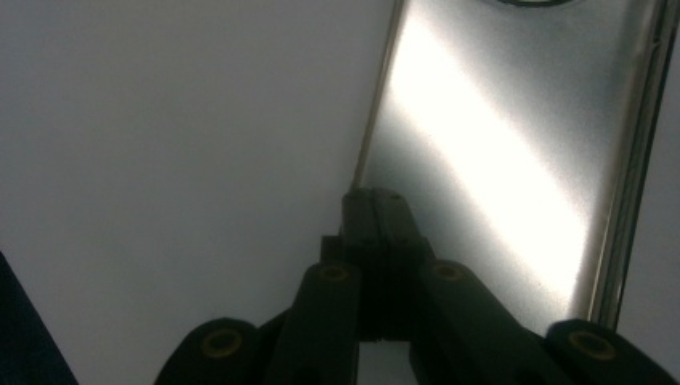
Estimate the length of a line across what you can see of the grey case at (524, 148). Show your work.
Actual size ≈ 8.3 cm
Edge pixels: (372, 118), (644, 173)
Size in pixels = √((644 − 372)² + (173 − 118)²) = 278 px
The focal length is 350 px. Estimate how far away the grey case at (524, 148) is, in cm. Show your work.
Distance = focal length × actual size ÷ size in pixels = 350 × 8.3 ÷ 278 = 10.4 cm
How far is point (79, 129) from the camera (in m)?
0.130
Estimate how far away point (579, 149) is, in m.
0.105
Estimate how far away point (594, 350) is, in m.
0.052
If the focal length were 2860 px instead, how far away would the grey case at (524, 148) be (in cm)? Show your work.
Distance = focal length × actual size ÷ size in pixels = 2860 × 8.3 ÷ 278 = 85.4 cm
